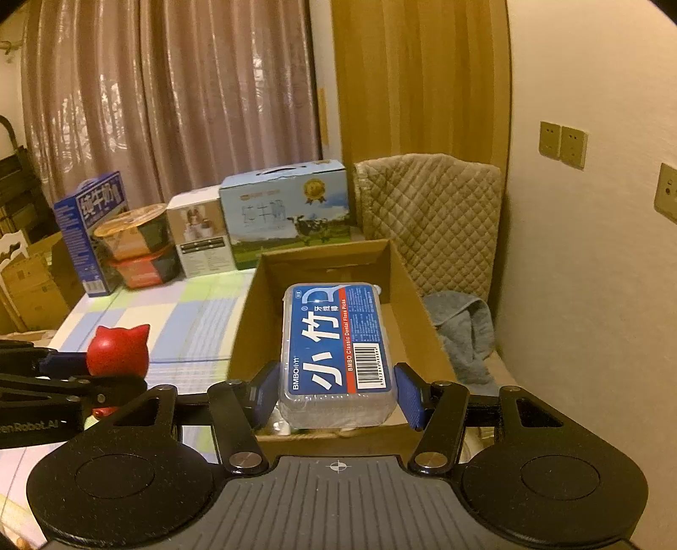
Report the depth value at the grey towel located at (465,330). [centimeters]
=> I'd say 79.9 centimeters.
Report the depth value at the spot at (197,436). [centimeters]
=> I'd say 35.5 centimeters.
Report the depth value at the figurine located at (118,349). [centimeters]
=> I'd say 15.2 centimeters.
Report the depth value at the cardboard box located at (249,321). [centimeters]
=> I'd say 38.3 centimeters.
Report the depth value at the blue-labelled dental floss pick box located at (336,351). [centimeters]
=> I'd say 13.6 centimeters.
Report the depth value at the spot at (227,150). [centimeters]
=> I'd say 139.2 centimeters.
